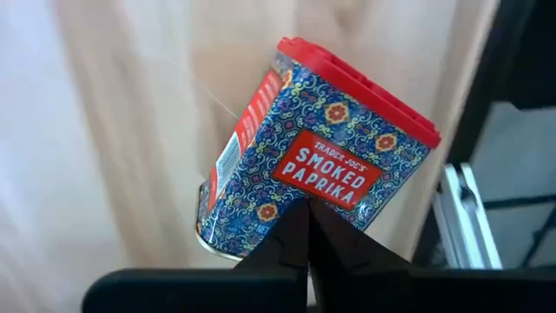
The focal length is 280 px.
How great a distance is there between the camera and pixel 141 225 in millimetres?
136

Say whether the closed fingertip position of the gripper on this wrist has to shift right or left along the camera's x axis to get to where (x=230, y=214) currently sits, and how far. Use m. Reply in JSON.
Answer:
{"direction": "left", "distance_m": 0.028}

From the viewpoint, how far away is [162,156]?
121 mm

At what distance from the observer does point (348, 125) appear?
0.092 meters

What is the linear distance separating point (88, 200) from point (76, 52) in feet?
0.210

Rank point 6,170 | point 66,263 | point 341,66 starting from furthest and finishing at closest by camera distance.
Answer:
point 66,263 > point 6,170 > point 341,66

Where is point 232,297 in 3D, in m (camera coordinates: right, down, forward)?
(-0.006, 0.018, 0.036)

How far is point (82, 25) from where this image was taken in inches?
3.74

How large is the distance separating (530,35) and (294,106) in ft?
0.373

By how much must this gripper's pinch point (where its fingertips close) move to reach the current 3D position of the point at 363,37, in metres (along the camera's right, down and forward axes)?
(0.023, -0.067, 0.001)

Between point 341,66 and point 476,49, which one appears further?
point 476,49

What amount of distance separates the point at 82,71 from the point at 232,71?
54 mm

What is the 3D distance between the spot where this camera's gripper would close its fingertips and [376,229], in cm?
7.1

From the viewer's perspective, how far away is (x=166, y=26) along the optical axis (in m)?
0.099

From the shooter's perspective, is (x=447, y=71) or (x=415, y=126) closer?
(x=415, y=126)

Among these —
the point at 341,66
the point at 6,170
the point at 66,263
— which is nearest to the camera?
the point at 341,66

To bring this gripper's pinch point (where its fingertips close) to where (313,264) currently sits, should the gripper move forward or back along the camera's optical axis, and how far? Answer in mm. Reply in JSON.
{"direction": "back", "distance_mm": 21}

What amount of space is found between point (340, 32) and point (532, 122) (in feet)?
0.374

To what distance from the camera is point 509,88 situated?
13.0cm

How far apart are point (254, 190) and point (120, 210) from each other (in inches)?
2.93

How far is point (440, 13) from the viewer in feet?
0.362

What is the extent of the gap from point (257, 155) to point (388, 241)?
0.114 meters

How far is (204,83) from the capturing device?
110 millimetres

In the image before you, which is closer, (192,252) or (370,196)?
(370,196)

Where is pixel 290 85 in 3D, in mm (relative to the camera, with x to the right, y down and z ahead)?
(3, -22, 86)

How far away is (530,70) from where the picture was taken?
0.127 meters

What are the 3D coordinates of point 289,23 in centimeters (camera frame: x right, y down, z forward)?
(0.3, -5.1, 10.4)
